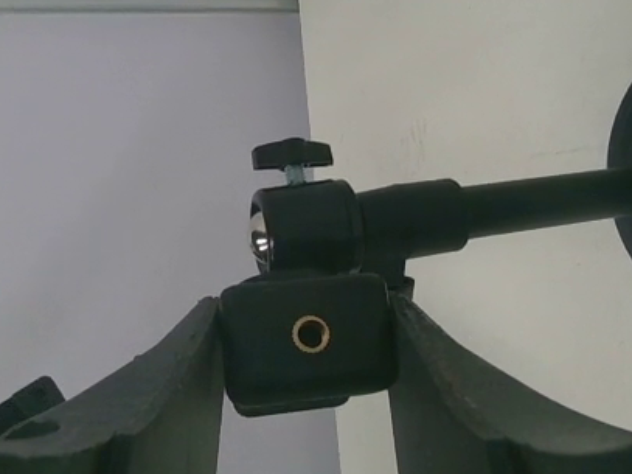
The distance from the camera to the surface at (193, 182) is 29.3 inches.
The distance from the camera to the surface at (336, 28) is 23.3 inches.
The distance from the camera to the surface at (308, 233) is 6.1 inches.
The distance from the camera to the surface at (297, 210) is 6.1 inches.
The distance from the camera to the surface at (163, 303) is 29.1 inches.
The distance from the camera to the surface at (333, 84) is 24.4 inches.
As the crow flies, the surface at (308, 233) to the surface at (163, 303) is 24.3 inches.
